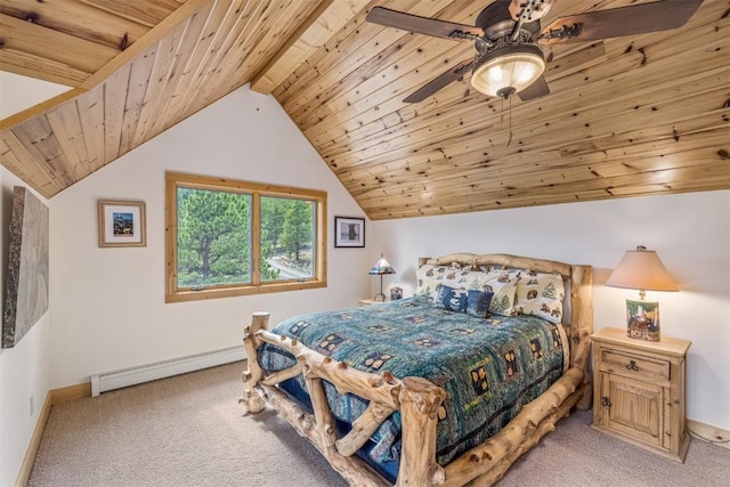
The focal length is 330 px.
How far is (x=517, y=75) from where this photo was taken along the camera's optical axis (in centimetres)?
140

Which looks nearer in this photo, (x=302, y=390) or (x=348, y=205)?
(x=302, y=390)

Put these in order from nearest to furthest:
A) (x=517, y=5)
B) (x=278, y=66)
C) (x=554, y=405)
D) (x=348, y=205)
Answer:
(x=517, y=5) < (x=554, y=405) < (x=278, y=66) < (x=348, y=205)

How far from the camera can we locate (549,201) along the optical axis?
3.28 metres

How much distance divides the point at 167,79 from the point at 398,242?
3.42 meters

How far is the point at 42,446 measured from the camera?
225cm

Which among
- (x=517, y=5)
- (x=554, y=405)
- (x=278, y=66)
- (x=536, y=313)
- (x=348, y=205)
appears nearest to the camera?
(x=517, y=5)

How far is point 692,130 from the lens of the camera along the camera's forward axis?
213 cm

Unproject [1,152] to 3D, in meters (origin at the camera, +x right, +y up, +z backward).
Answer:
(-1.62, 0.41, -1.47)

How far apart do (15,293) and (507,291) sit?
331 cm

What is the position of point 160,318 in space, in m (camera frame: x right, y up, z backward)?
(-2.11, -0.78, -3.42)

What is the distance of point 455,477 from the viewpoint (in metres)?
1.58

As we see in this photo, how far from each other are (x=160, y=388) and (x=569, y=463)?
3.45 metres

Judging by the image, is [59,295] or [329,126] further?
[329,126]

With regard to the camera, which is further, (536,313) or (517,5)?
(536,313)

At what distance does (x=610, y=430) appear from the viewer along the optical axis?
2453mm

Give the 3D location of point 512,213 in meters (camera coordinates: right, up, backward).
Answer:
(1.59, 0.32, -3.57)

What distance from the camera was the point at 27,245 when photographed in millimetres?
1782

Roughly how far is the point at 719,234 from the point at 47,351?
17.3 feet

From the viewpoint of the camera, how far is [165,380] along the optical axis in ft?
11.0

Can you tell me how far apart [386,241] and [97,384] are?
3.68 metres

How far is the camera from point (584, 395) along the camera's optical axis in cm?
283

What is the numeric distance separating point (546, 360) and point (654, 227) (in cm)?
138
